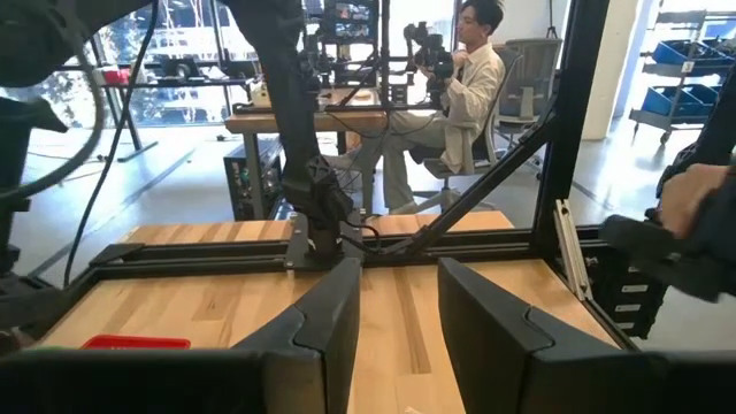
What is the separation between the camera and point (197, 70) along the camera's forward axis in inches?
147.93

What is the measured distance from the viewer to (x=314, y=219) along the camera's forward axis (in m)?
0.578

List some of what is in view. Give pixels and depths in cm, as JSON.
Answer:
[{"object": "table", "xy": [397, 301], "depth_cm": 52.7}]

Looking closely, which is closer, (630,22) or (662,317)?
(662,317)

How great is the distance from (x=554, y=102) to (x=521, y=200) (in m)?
2.375

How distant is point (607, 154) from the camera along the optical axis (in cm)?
359.0

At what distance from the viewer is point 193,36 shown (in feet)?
12.242

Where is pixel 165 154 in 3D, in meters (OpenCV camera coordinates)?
(-2.251, -0.611, 4.057)

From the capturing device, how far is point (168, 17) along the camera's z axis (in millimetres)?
3675

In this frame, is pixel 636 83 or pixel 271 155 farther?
pixel 636 83

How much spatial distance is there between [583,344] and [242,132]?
183.6 cm

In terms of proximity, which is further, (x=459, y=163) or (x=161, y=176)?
(x=161, y=176)

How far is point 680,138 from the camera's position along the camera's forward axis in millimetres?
3669

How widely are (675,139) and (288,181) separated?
4.541 m

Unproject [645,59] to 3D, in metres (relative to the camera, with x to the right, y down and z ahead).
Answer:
(2.750, -1.510, 3.676)

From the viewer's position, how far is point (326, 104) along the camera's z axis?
1.892 metres

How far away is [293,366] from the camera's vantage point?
0.041 meters

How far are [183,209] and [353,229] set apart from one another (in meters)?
2.555
